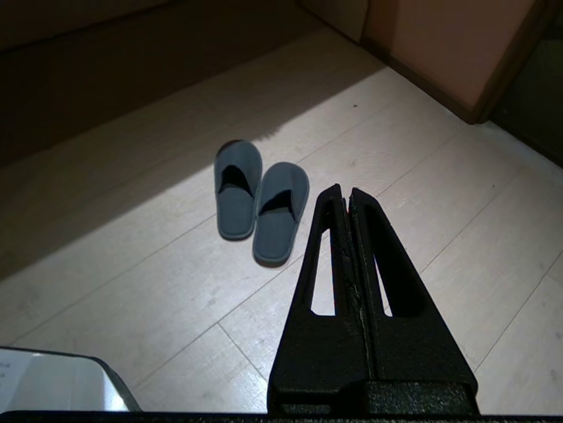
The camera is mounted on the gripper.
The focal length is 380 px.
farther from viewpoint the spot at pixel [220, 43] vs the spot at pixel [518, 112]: spot at pixel [220, 43]
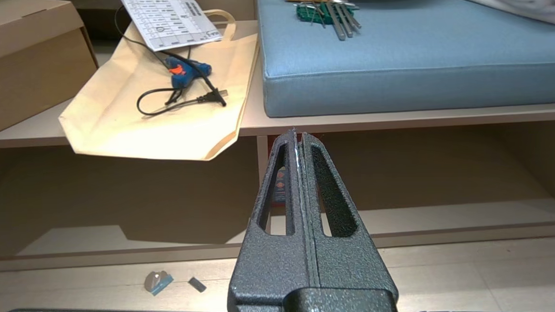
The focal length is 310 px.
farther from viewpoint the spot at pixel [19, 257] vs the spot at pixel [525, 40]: spot at pixel [19, 257]
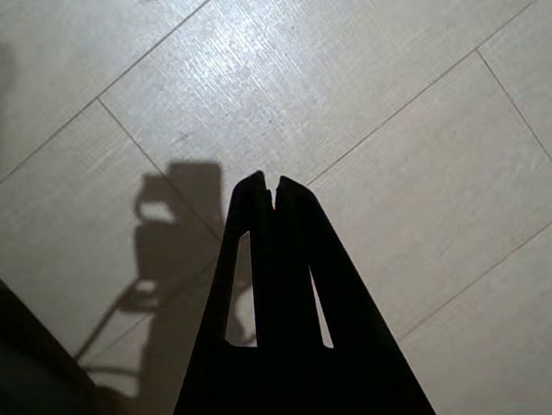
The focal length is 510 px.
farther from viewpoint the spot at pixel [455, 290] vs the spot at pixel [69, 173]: spot at pixel [455, 290]
